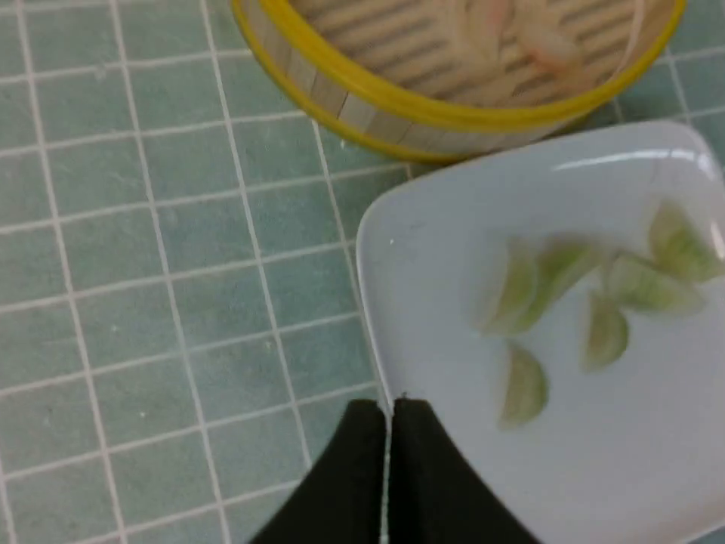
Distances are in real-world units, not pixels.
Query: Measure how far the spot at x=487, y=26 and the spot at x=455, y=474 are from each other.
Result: 34.7 cm
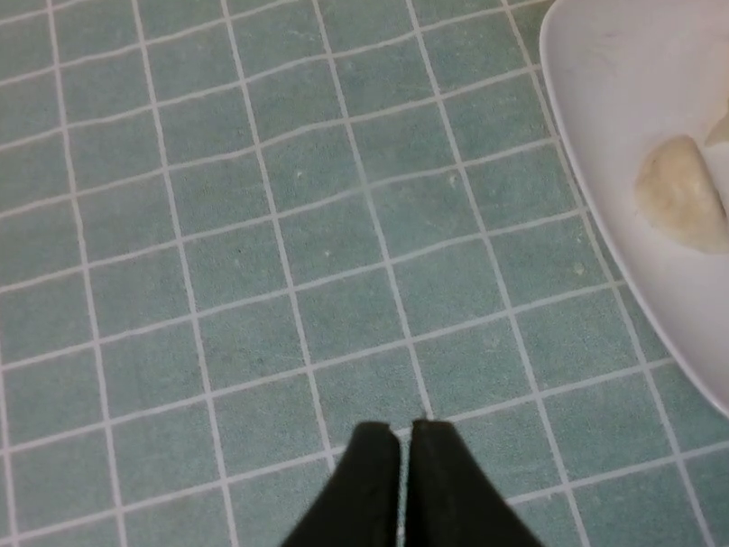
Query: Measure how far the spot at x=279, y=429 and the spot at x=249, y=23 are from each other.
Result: 21.7 cm
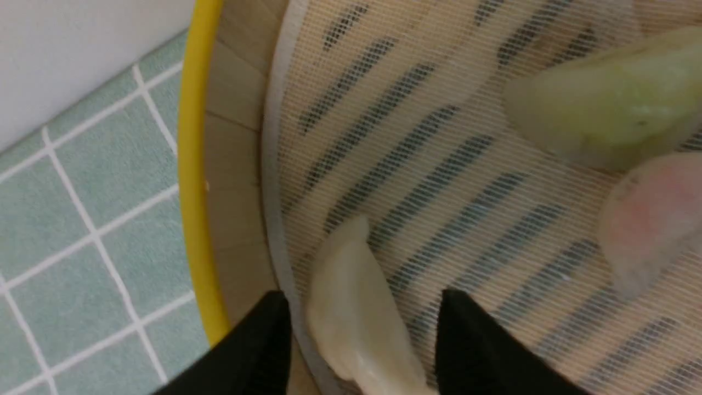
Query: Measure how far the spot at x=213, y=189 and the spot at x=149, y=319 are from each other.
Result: 9.4 cm
